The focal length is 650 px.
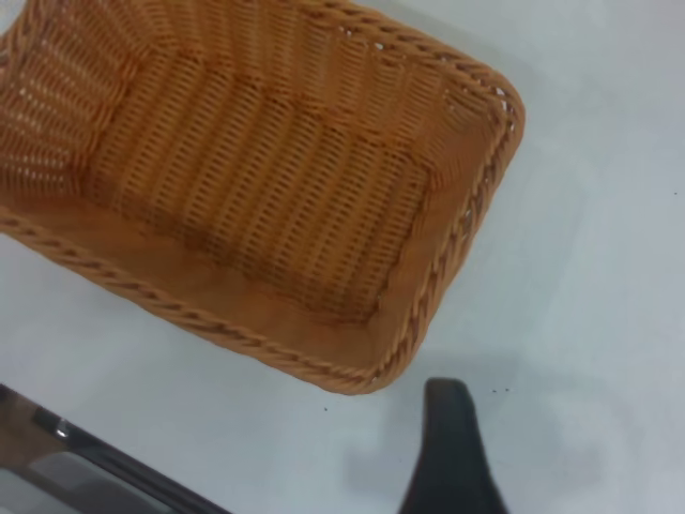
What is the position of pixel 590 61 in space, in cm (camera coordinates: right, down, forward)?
(17.4, -13.7, 45.1)

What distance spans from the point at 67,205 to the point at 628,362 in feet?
1.220

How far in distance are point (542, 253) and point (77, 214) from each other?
300 millimetres

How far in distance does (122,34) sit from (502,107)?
256mm

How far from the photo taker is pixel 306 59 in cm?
41.3

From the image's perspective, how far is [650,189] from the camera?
43.4 cm

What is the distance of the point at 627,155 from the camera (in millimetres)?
439

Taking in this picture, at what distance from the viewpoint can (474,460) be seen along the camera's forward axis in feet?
0.315

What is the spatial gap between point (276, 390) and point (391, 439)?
8.0 cm

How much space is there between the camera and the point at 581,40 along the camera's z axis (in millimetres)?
453

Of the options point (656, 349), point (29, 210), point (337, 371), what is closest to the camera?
point (337, 371)

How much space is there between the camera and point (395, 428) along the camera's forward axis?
417 millimetres

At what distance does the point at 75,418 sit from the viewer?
42.9 centimetres

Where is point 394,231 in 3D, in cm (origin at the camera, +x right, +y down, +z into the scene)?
(3.8, -1.9, 42.4)

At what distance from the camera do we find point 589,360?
418 mm

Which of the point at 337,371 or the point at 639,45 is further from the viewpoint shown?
the point at 639,45

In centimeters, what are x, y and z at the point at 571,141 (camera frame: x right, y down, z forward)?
(15.8, -8.1, 44.2)

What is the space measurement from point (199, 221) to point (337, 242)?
9.3cm

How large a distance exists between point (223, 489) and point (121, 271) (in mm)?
159

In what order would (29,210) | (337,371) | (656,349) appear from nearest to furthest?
(337,371) → (29,210) → (656,349)

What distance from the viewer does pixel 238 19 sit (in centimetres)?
41.2

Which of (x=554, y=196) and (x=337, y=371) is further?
(x=554, y=196)

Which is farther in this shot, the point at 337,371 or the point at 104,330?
the point at 104,330
